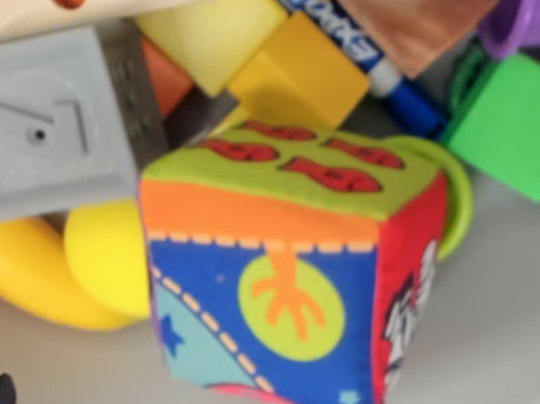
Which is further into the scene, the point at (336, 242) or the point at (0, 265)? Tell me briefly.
The point at (0, 265).
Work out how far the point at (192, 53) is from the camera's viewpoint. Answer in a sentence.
I'd say 11 inches.
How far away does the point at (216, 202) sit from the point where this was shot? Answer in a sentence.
It's 8 inches away.
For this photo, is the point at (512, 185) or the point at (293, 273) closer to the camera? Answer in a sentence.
The point at (293, 273) is nearer.
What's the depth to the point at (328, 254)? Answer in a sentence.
Its depth is about 7 inches.
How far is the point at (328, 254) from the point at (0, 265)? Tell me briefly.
6 inches
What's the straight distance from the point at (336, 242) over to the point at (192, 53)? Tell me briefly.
approx 5 inches
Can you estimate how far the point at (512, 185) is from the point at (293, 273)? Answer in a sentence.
They're about 5 inches apart.
